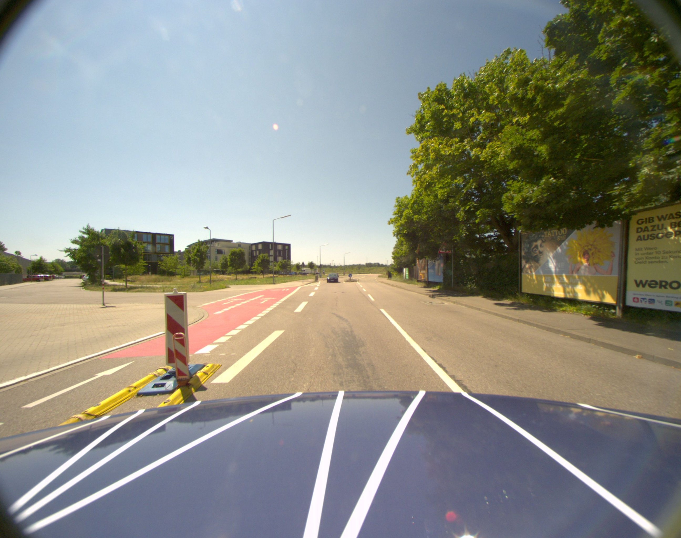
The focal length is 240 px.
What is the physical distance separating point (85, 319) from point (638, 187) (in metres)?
17.0

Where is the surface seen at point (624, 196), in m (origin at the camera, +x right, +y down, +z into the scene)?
(5.50, -1.45, 4.65)

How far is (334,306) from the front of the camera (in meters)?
11.2

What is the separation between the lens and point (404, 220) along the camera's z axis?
15357 millimetres

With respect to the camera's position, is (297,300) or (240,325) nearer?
(240,325)

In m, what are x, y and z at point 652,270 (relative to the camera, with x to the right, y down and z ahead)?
(7.93, -0.02, 6.10)

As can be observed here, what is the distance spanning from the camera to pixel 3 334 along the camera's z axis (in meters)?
7.17

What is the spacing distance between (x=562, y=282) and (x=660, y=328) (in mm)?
2941

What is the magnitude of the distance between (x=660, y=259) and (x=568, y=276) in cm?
247

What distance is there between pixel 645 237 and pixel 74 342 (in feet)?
50.0

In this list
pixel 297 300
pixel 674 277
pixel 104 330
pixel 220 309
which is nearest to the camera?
pixel 674 277

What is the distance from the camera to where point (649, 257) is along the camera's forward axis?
6147mm

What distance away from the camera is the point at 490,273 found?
1298cm

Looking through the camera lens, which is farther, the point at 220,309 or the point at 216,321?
the point at 220,309

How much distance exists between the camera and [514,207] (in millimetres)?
7390

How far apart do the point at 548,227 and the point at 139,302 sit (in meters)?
20.5

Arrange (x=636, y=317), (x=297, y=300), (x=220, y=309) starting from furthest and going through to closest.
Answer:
(x=297, y=300) > (x=220, y=309) > (x=636, y=317)

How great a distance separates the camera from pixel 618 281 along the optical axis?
6839mm

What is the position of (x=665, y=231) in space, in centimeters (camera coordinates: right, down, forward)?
(794, -99, 586)

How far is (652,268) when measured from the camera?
6.10 meters

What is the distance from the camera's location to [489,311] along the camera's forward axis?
30.4ft

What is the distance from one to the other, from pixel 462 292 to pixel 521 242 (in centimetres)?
502

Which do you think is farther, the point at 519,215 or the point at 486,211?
the point at 486,211
